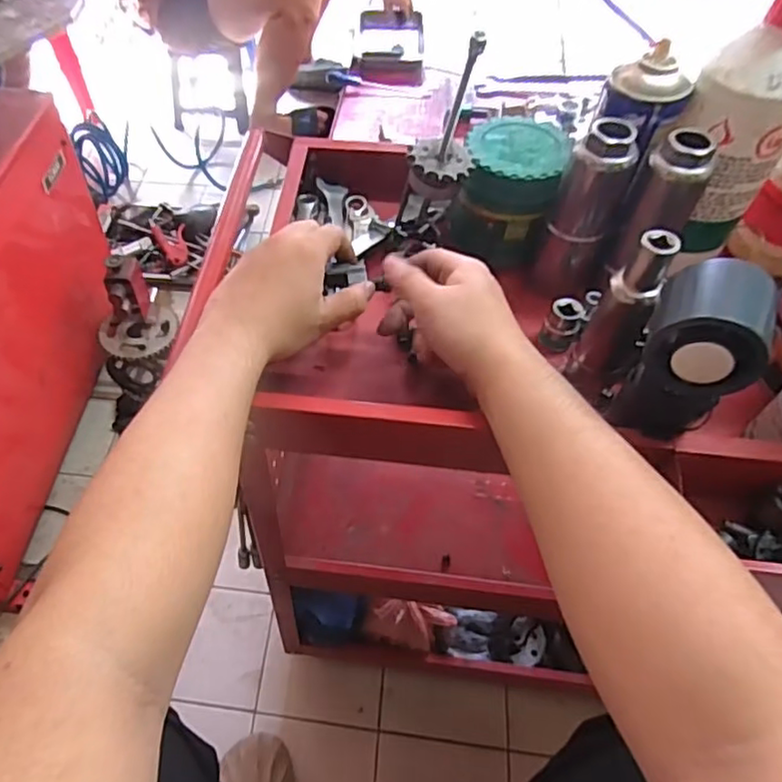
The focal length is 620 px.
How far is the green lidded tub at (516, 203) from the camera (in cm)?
58.9
